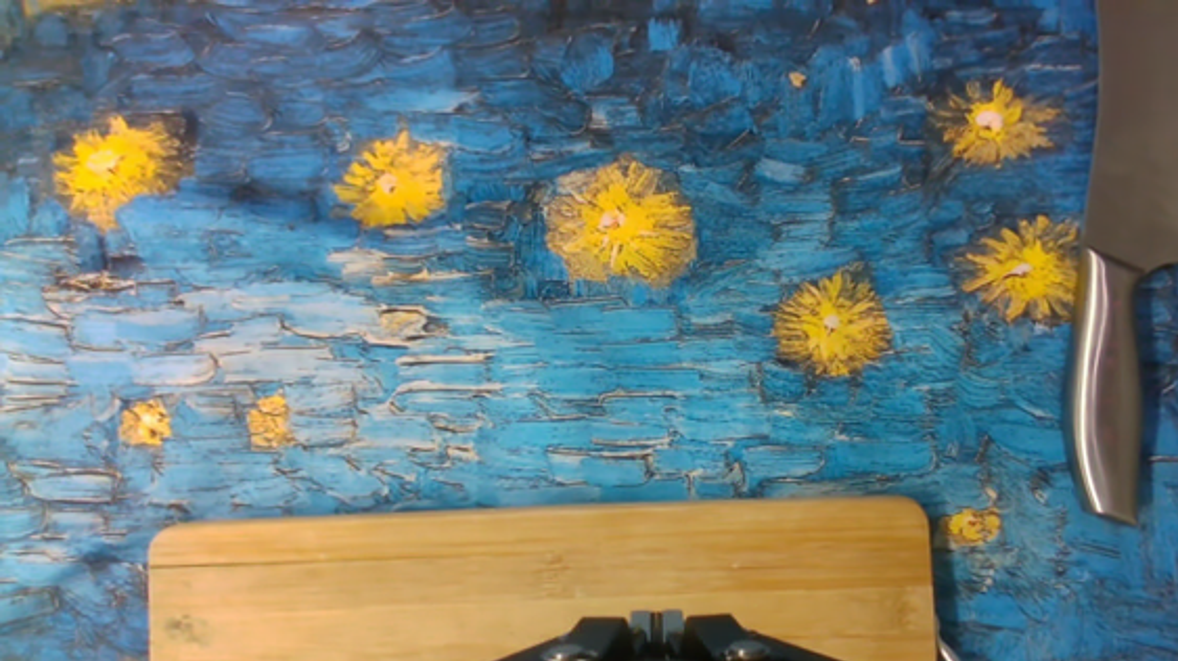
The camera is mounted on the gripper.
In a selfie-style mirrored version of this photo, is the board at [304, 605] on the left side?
no

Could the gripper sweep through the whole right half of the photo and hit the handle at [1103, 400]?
yes

